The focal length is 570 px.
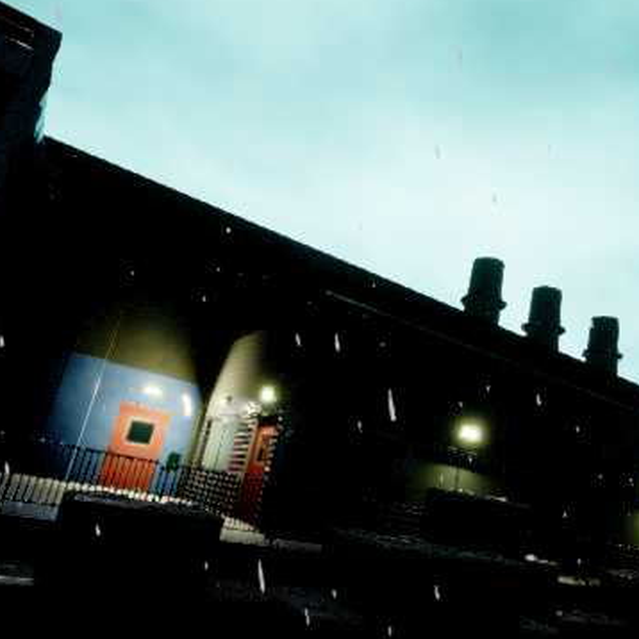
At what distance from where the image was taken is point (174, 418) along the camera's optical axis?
18754mm

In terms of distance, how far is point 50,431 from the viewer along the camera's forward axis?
17.1 m

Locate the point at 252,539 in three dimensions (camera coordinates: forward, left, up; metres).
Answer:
(10.07, 1.08, -3.88)

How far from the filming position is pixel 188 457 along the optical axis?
18.5 m

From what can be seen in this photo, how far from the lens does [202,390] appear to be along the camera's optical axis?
63.2 feet

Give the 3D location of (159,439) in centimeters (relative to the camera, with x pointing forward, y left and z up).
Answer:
(1858, 478, -387)

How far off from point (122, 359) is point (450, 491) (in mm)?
11797

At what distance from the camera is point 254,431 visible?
14625mm

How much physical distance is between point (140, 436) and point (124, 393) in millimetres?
1398

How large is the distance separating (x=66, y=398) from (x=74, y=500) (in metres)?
10.6

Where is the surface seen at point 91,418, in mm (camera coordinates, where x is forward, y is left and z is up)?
(17817, 6452, -3019)

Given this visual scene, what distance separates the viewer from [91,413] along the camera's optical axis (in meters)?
17.8

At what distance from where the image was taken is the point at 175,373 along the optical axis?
19010 millimetres

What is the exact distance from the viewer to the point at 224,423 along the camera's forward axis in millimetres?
17377

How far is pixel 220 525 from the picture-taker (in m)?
8.24
